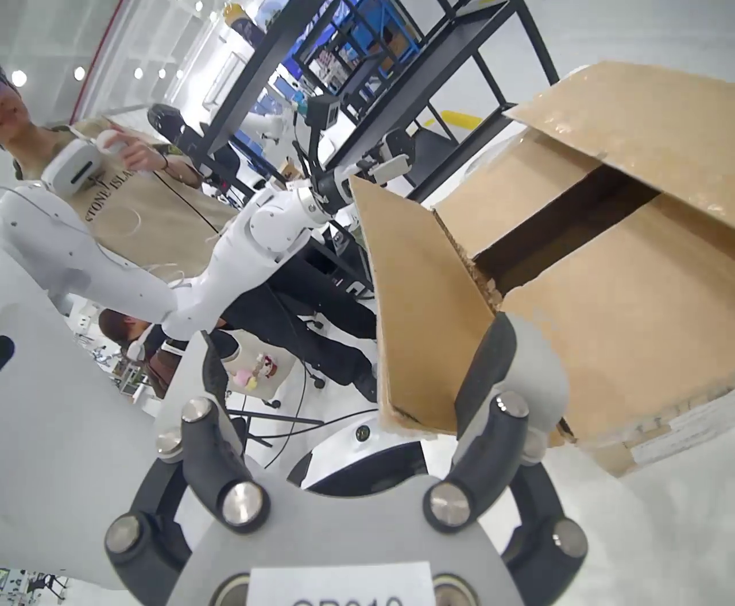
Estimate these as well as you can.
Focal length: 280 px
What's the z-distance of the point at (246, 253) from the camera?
19.3 inches, roughly.
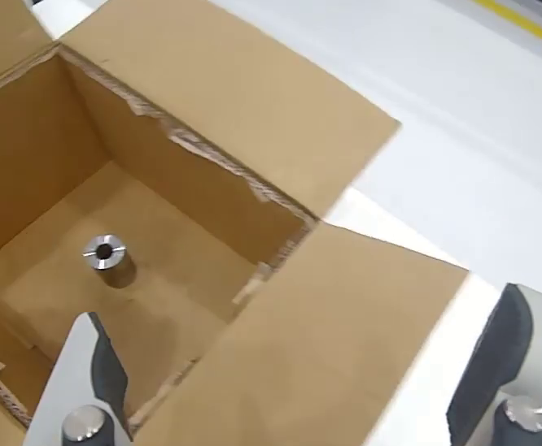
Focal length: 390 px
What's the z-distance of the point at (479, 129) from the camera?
56.4 inches, roughly.
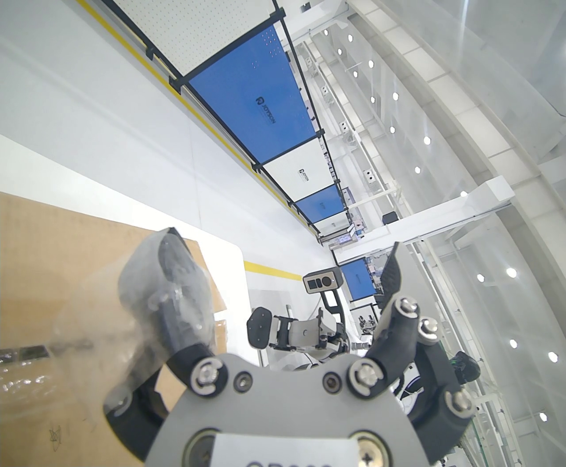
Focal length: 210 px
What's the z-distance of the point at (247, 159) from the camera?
118.6 inches, roughly.
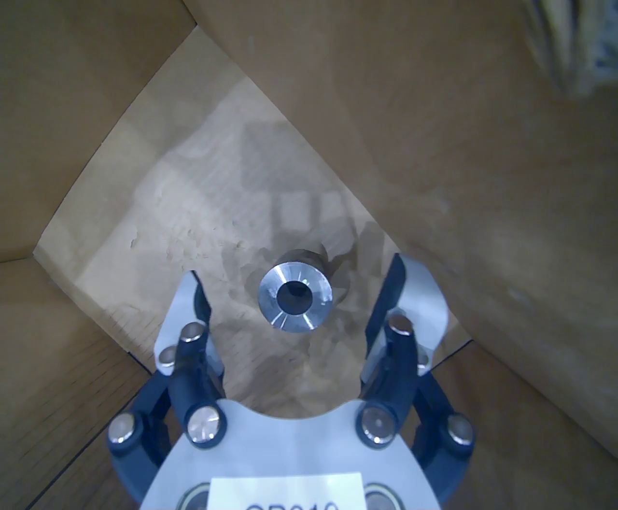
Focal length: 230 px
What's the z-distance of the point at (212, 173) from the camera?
6.2 inches, roughly.
